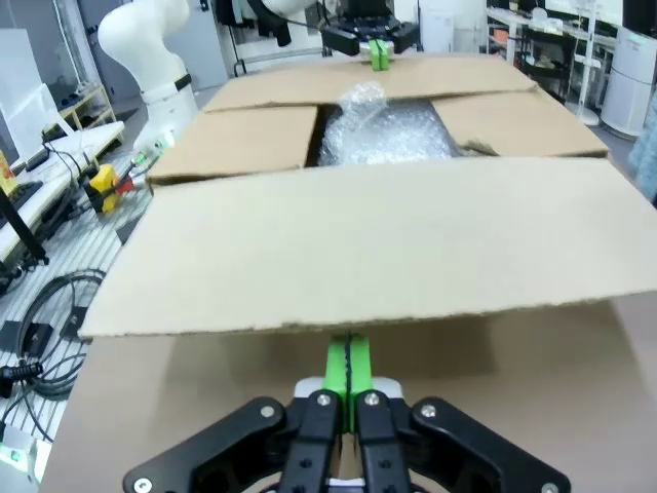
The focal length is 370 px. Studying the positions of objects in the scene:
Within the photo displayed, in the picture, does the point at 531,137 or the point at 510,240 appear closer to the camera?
the point at 510,240

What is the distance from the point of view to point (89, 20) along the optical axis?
2.719 metres

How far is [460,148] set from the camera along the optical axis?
243mm

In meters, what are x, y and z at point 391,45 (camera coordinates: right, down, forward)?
(0.072, -0.241, 0.368)

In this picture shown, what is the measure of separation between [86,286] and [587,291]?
0.679 metres

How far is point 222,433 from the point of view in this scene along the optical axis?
0.298ft

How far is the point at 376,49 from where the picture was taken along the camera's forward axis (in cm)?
36.0

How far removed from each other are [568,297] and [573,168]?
0.121 m

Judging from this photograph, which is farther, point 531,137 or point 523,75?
point 523,75

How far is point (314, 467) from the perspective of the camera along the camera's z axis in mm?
80

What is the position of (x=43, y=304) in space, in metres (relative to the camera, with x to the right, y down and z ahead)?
(-0.523, 0.089, 0.521)

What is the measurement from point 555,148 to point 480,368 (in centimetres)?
16.5

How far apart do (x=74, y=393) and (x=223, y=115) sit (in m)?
0.285

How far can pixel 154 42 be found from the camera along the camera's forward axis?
56.5cm

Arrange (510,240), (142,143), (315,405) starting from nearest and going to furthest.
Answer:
1. (315,405)
2. (510,240)
3. (142,143)

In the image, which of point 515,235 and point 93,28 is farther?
point 93,28

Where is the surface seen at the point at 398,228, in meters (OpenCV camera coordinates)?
(0.034, -0.013, 0.178)

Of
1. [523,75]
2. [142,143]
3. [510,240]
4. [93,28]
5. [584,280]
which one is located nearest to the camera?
[584,280]

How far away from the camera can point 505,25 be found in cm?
246.4

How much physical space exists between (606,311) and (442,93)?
240 mm

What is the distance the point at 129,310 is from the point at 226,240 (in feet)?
0.206

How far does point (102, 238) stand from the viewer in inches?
25.24

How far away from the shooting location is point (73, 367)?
418 mm
